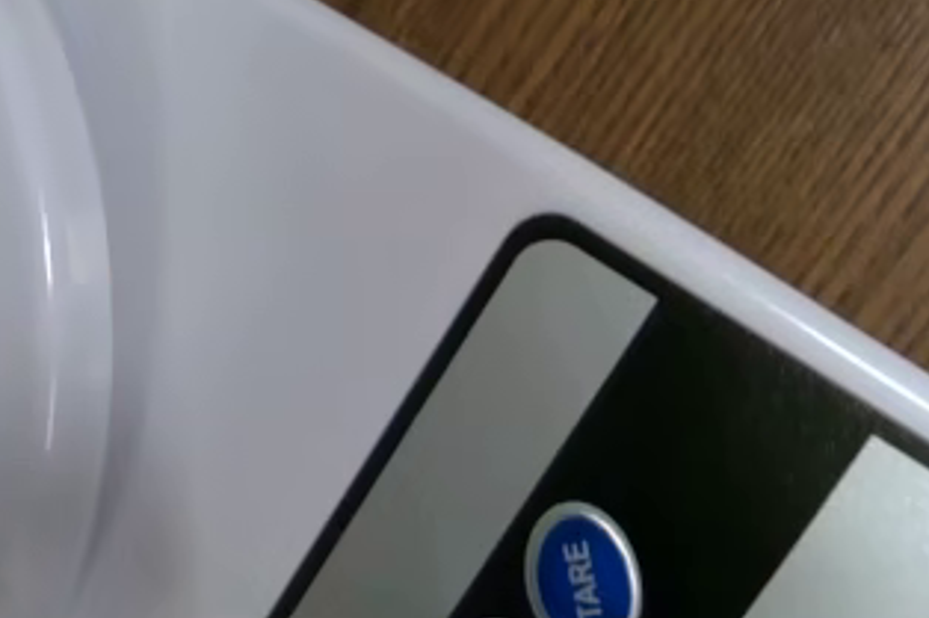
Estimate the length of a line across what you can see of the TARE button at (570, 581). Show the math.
Physical size: about 1.1 cm
Edges: (528, 581), (640, 581)
Size in the image = 640 - 528 = 112 px
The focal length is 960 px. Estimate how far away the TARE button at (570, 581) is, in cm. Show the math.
Depth = focal length * physical size / size in the image = 960 * 1.1 / 112 = 9.4 cm
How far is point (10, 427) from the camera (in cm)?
8.7
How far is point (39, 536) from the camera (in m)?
0.09
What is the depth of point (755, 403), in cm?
9.0
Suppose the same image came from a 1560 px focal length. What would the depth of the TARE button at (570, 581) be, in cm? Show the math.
Depth = focal length * physical size / size in the image = 1560 * 1.1 / 112 = 15.3 cm
